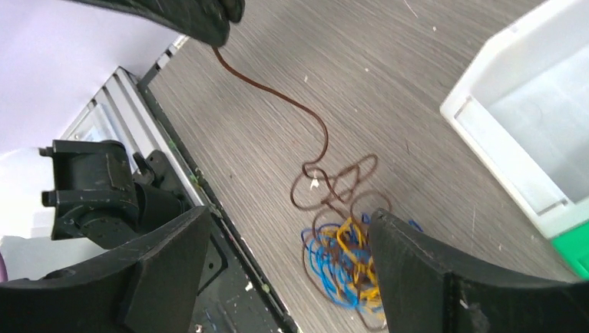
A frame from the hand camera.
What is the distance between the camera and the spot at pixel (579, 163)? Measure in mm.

238

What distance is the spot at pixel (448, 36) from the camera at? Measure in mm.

315

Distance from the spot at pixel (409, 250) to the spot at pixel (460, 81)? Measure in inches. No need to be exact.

8

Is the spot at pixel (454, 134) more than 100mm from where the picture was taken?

Yep

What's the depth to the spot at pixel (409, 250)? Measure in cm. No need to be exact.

10

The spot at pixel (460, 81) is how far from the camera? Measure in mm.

244

